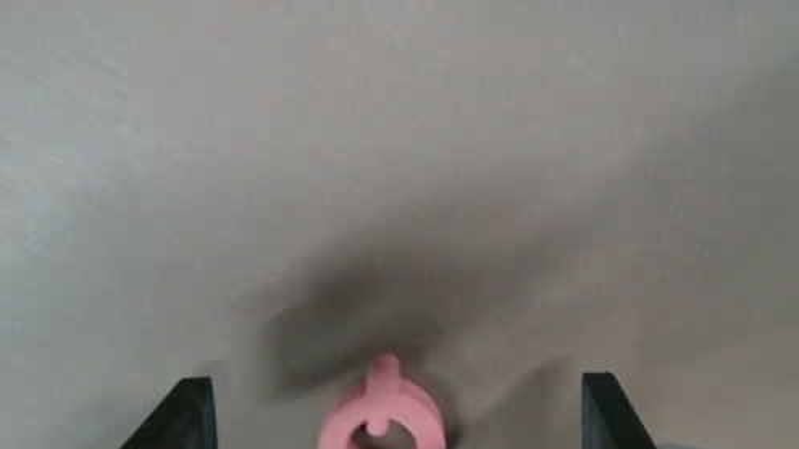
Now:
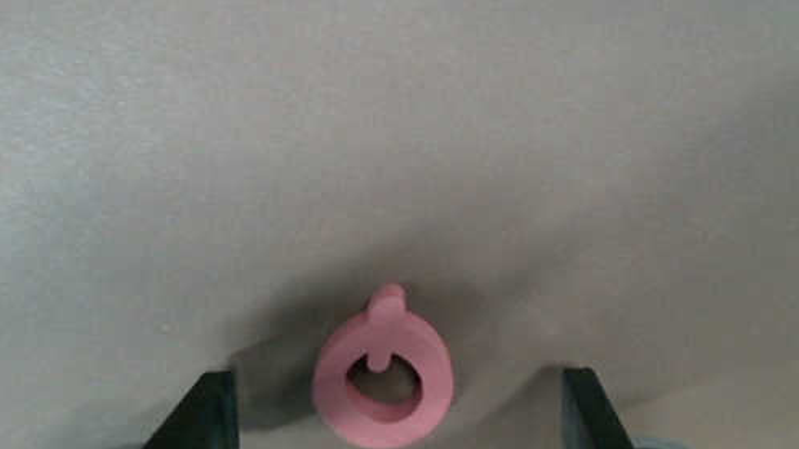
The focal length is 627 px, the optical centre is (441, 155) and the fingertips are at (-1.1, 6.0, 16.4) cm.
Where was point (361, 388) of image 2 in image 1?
[362, 446]
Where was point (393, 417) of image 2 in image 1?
out of view
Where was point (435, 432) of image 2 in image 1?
out of view
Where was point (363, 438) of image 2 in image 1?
out of view
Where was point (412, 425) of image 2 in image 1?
out of view
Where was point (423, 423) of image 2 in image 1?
out of view
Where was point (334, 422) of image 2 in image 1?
out of view
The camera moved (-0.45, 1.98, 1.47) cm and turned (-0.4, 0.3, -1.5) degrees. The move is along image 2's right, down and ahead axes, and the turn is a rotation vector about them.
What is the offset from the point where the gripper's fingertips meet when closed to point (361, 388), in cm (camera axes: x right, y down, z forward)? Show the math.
In image 1: (362, 446)
Lens distortion: small
With the camera's turn undone = (362, 446) rotated by (0.4, -0.3, 1.5) degrees = (351, 439)
Shift in y = 439 - 388 = 51 px
Pixels from centre = 439 - 155 = 284 px
Depth = (focal length * move down - pixels from centre * move ahead) / shift = (627 * 1.98 - 284 * 1.47) / 51 = (1241.46 - 417.48) / 51 = 823.98 / 51 = 16.2 cm
Right of the camera = (x - centre x) * depth / focal length = (361 - 441) * 16.2 / 627 = -2.1 cm
Down from the camera = (y - centre y) * depth / focal length = (388 - 155) * 16.2 / 627 = 6.0 cm
From the fingertips = (right, down, depth) - fingertips = (-2.1, 6.0, 16.2) - (-1.1, 6.0, 16.4) = (-1.0, 0.0, -0.2) cm
Between the fingers? yes
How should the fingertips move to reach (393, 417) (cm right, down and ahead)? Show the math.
In image 1: out of view, so can't triangulate
Estimated depth ≈ 15.0 cm
Right of the camera = (x - centre x) * depth / focal length = (393 - 441) * 15.0 / 627 = -1.1 cm
Down from the camera = (y - centre y) * depth / focal length = (417 - 155) * 15.0 / 627 = 6.3 cm
From the fingertips = (right, down, depth) - fingertips = (-1.1, 6.3, 15.0) - (-1.1, 6.0, 16.4) = (0.0, 0.3, -1.4) cm
Between the fingers? yes
